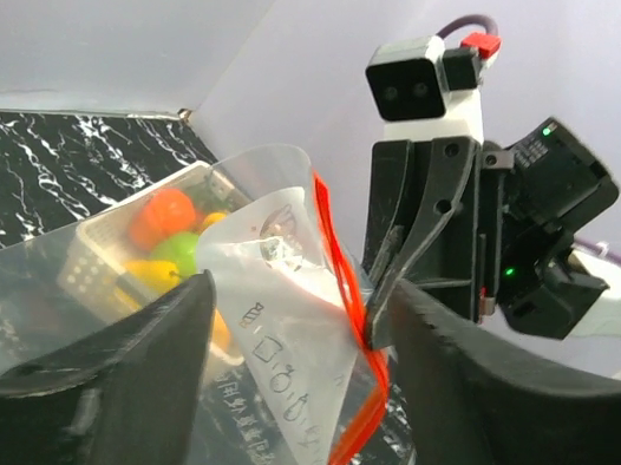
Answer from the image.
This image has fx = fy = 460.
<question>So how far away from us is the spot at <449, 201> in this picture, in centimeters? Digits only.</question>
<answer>23.1</answer>
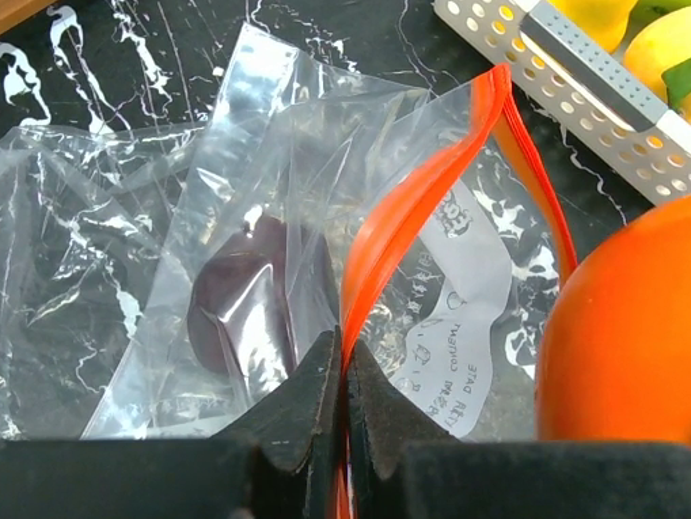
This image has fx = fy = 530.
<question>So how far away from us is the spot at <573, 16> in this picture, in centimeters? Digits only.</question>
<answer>26.5</answer>
